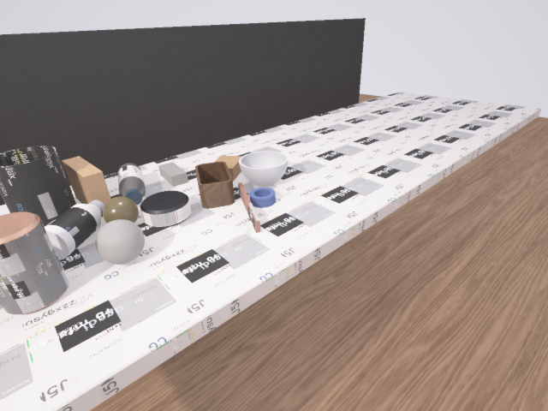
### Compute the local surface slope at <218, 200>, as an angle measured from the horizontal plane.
90 deg

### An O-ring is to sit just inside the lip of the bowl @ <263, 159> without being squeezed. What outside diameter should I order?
3.8 inches

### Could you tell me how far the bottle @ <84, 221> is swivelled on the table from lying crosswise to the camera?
82 deg

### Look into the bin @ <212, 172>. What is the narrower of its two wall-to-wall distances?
2.2 inches

